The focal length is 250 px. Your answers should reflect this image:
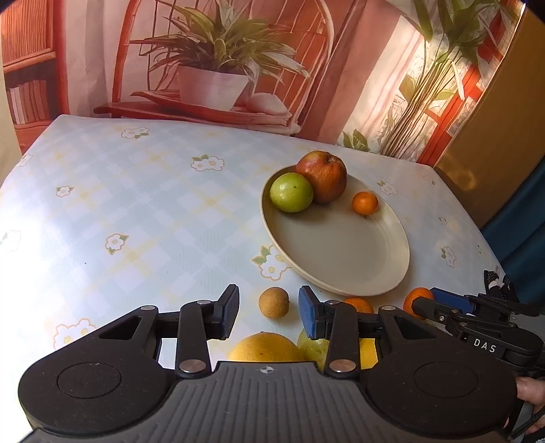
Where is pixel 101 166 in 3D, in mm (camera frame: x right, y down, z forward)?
(-217, -83, 274)

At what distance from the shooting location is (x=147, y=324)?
0.255ft

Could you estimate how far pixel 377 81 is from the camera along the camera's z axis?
1.557 feet

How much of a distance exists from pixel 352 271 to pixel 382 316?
7.52 inches

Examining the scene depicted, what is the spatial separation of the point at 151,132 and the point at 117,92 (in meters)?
0.198

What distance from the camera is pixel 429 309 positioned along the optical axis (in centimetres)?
19.9

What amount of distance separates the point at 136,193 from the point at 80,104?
358 mm

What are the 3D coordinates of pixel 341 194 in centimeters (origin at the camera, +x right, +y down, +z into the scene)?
(9.7, -4.7, 32.0)

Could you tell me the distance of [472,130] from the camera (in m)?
0.554

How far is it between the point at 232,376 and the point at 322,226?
261 mm

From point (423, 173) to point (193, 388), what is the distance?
0.648 meters

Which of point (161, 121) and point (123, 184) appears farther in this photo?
point (161, 121)

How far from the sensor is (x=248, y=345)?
0.505 ft

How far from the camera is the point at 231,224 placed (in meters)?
0.274

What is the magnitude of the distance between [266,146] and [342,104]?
0.886ft

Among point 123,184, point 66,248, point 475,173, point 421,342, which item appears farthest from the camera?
point 475,173

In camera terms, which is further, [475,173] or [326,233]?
[475,173]

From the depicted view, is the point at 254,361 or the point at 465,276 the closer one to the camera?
the point at 254,361

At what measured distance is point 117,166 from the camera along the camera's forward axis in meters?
0.281

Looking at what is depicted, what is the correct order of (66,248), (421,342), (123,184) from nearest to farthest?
(421,342)
(66,248)
(123,184)

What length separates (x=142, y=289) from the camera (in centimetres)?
20.1

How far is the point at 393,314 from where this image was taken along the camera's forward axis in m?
0.088

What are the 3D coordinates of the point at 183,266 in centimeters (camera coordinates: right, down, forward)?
(-7.8, 3.4, 22.7)
